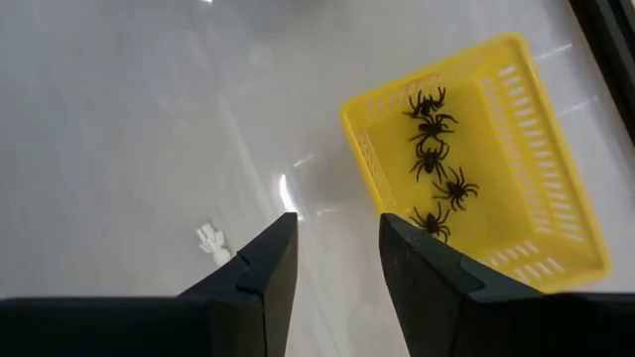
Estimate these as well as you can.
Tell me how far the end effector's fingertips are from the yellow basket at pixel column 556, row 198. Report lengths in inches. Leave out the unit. 6.7
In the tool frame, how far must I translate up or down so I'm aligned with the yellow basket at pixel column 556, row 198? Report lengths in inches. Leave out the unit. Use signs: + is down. 1.1
